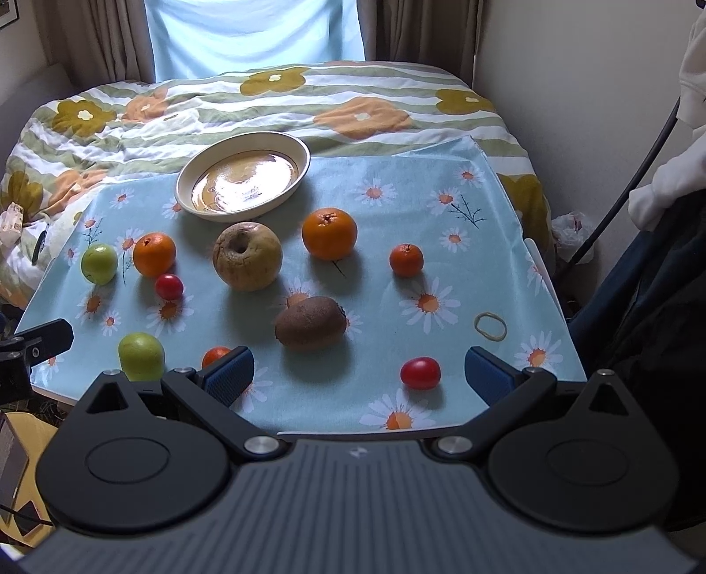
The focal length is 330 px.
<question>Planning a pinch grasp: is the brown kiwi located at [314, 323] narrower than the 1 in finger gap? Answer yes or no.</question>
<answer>no</answer>
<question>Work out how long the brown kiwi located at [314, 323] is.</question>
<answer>Roughly 2.6 in.</answer>
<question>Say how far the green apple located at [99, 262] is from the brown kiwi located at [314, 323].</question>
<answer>11.6 in or so.</answer>
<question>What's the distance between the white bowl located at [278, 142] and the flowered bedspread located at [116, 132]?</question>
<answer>My estimate is 39.0 in.</answer>
